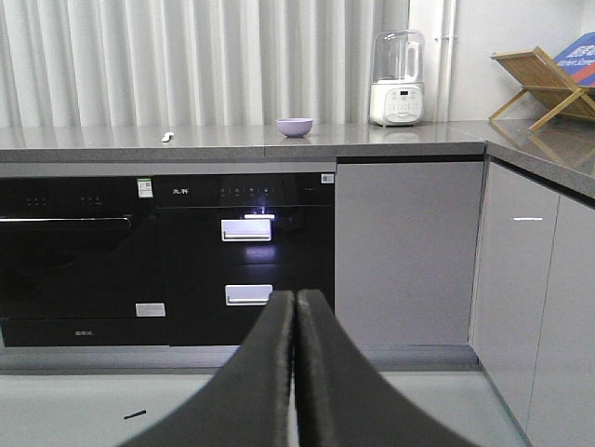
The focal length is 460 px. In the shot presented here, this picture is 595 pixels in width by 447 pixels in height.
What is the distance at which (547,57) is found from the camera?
147.7 cm

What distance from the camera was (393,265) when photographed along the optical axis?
60.27 inches

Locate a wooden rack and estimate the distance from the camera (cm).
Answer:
(544,88), 168.1 cm

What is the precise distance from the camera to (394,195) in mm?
1456

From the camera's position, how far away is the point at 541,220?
110.0cm

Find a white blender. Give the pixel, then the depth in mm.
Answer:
(399,78), 1826 mm

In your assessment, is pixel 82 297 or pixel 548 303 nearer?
pixel 548 303

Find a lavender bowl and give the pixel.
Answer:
[295, 127]

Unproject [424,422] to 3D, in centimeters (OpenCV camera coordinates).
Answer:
(1.8, 3.0, 6.5)

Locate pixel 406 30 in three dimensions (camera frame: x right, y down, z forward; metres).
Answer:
(0.413, -0.678, 1.766)

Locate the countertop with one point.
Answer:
(233, 143)

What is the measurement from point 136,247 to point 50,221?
0.913 feet

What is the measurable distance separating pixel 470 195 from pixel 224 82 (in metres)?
1.113

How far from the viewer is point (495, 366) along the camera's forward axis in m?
1.388

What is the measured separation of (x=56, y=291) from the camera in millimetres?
1573

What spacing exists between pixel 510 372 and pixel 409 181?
609mm

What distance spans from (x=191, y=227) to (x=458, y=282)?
0.901m

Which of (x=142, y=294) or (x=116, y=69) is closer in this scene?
(x=142, y=294)

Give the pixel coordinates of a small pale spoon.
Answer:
[168, 137]

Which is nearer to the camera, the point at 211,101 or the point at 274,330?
the point at 274,330

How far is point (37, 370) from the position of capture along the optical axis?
1681 millimetres

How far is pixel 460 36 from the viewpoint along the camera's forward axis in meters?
1.892
